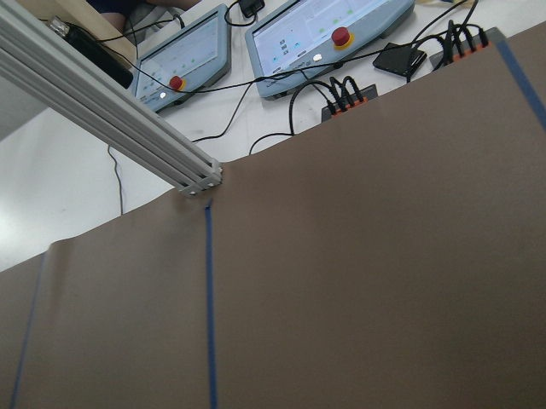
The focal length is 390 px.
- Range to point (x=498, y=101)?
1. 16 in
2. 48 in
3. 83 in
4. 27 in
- 1
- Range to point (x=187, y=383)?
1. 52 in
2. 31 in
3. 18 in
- 3
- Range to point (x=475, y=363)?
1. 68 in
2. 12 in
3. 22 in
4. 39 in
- 2
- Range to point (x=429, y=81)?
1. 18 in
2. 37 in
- 1
